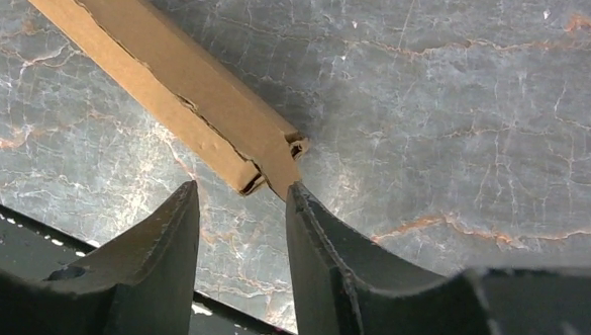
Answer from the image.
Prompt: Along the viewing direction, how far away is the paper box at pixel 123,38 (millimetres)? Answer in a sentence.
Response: The z-distance from the camera to the paper box at pixel 123,38 is 163mm.

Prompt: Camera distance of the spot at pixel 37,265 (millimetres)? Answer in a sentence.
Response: From the viewpoint of this photo, the spot at pixel 37,265 is 317mm away.

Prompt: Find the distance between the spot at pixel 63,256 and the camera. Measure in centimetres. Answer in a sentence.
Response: From the viewpoint of this photo, the spot at pixel 63,256 is 31.6cm away.

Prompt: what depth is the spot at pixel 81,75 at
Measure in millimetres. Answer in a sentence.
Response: The distance from the camera to the spot at pixel 81,75 is 307mm.

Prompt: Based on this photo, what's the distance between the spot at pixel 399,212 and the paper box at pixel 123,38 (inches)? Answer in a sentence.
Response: The distance of the spot at pixel 399,212 from the paper box at pixel 123,38 is about 8.5in.

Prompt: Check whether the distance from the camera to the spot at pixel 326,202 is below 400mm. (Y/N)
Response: Y

